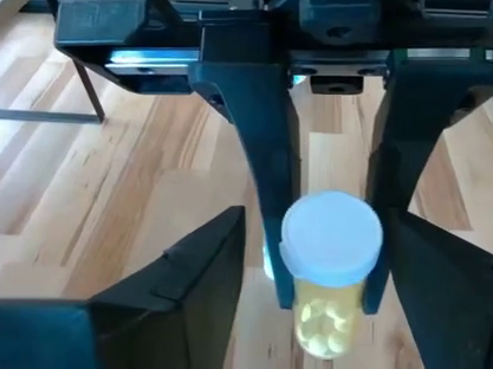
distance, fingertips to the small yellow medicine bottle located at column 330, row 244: 0.6 in
